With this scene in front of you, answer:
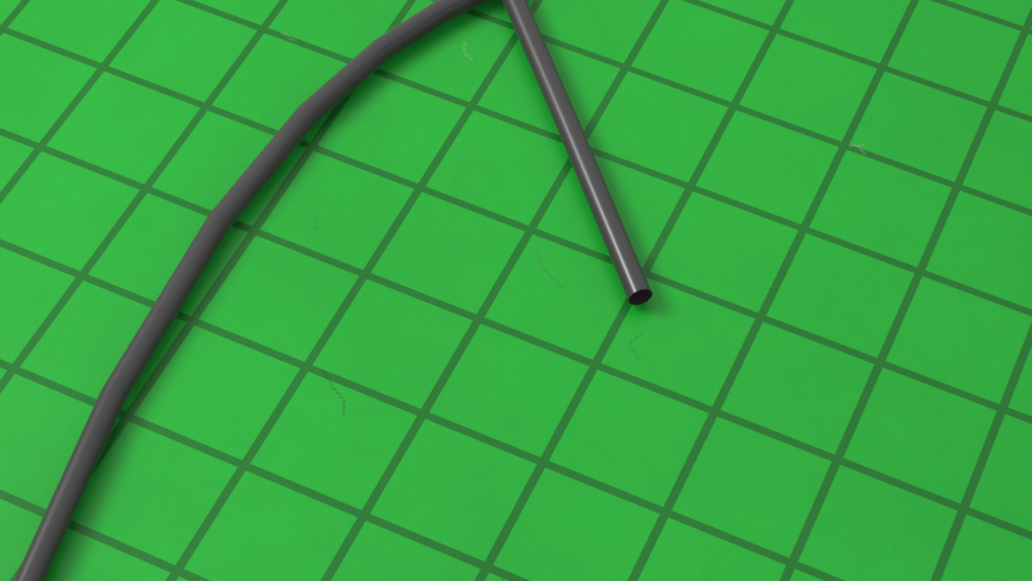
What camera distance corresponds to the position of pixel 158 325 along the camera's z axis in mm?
457

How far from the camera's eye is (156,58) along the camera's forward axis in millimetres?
508

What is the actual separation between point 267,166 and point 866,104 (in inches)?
5.39

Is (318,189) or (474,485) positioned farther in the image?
(318,189)

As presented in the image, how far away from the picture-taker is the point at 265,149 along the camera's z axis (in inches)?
19.16

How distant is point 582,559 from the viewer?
43.3 cm

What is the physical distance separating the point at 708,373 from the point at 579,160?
0.059 m

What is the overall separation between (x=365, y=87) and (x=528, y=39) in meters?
0.039

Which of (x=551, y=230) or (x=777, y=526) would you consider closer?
(x=777, y=526)

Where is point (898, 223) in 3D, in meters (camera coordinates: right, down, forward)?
(0.084, -0.015, 0.488)

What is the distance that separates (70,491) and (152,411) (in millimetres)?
27

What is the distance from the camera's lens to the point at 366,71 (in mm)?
503

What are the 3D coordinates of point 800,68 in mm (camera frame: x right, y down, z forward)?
(66, -51, 514)

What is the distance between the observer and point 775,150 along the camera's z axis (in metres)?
0.499

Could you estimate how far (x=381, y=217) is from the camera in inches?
19.01

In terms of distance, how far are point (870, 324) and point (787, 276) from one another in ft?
0.068

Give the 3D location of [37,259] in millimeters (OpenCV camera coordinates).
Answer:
(-101, -7, 472)

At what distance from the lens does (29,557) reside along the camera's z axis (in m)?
0.423

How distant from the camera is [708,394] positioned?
458 mm

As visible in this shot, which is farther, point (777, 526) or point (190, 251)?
point (190, 251)
